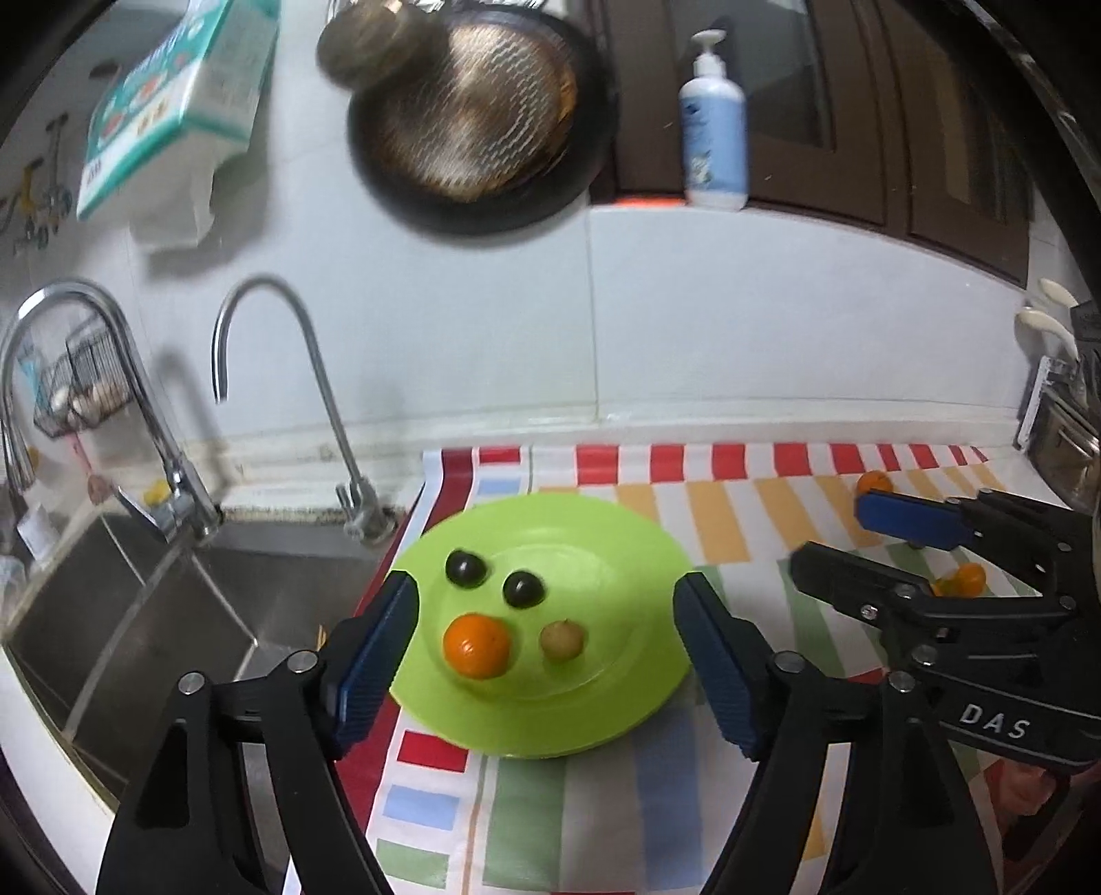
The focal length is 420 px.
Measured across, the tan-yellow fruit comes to 2.9 centimetres.
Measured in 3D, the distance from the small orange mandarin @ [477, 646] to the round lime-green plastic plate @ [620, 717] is 8.9 centimetres.
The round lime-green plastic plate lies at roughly 19.6 centimetres from the camera.
